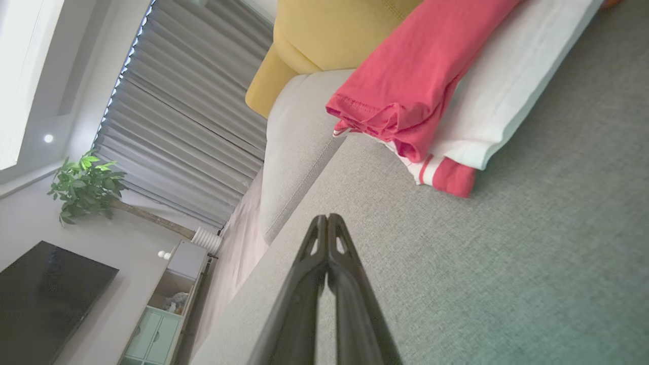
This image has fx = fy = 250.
Operator: What's the distance to point (411, 88) from the camera position?
A) 0.18 m B) 0.55 m C) 0.10 m D) 0.31 m
Robot: A)
Operator: What's the distance to point (115, 29) from the camera position?
A) 2.73 m B) 1.50 m C) 0.82 m D) 4.98 m
Robot: A)
Operator: What's the distance to point (43, 206) from the camera position?
A) 1.64 m B) 3.99 m C) 2.56 m
Robot: C)
